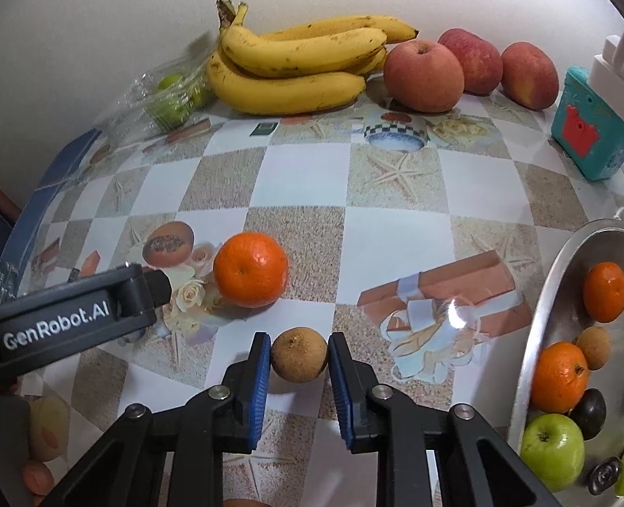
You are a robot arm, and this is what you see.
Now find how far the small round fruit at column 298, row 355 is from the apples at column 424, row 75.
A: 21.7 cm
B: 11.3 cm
A: 21.7 cm
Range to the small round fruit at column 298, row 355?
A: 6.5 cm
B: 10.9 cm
B: 10.9 cm
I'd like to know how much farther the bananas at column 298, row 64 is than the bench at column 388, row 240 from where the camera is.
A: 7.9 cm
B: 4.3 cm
B: 4.3 cm
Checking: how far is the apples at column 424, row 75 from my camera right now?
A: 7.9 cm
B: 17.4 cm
B: 17.4 cm
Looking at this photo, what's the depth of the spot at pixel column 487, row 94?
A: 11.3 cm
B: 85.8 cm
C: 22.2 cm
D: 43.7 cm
C: 22.2 cm
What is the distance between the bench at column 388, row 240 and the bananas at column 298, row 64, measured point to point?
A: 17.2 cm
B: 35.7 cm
A: 17.2 cm
